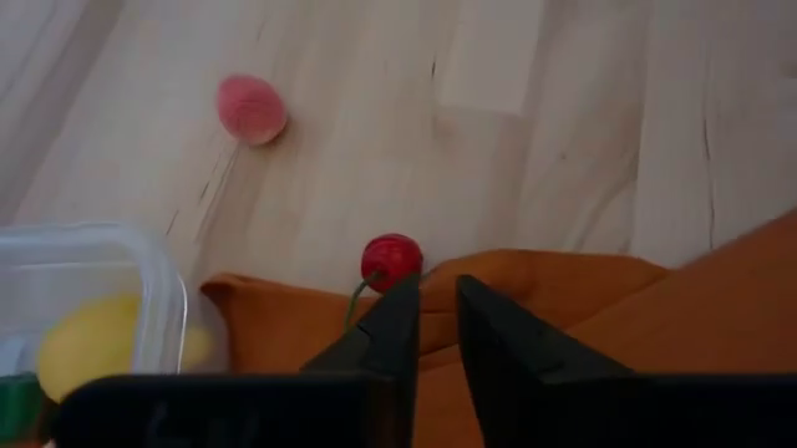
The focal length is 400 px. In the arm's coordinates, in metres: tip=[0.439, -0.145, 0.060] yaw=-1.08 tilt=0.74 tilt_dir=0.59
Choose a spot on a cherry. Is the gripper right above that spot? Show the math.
Cherry: pixel (391, 259)
Spot straight below the gripper: (439, 321)
Offset right in the image ≈ -0.017 m
Offset up in the image ≈ 0.023 m
Image right, in the arm's axes = (cos(yaw), sin(yaw)) = (cos(-1.08), sin(-1.08)) = (0.471, -0.882)
Image up, in the arm's axes = (-sin(yaw), cos(yaw)) = (0.882, 0.471)
Move = offset right × image right + offset up × image up = -0.017 × (0.471, -0.882) + 0.023 × (0.882, 0.471) = (0.012, 0.026) m
Target = tip + move = (0.439, -0.145) + (0.012, 0.026) = (0.451, -0.119) m
Distance to move = √(0.012² + 0.026²) = 0.029 m
Lined up (within 0.02 m)? 0.029 ≥ 0.02, so no
